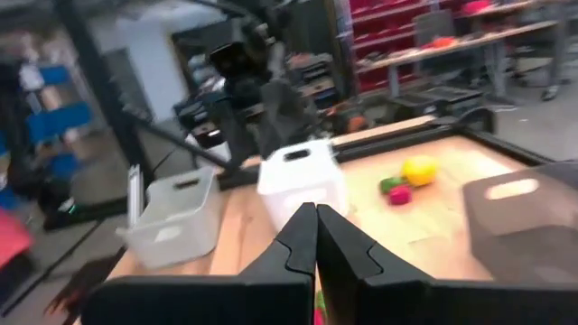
how far away is the spot at pixel (512, 98) from the camera in this shot
Round it.
3.3 meters
Depth to the spot at pixel (415, 51), please. Round it.
3.2 meters
Report the depth value at the spot at pixel (533, 66). Round it.
3.5 meters
How far does the spot at pixel (380, 155) lie from the point of view of this shot? Round it.
0.7 meters
Which lies at the greater depth: the spot at pixel (302, 226) or the spot at pixel (353, 34)?
The spot at pixel (353, 34)
What's the distance from my viewpoint to the spot at pixel (513, 121)? Round it.
2.8 meters
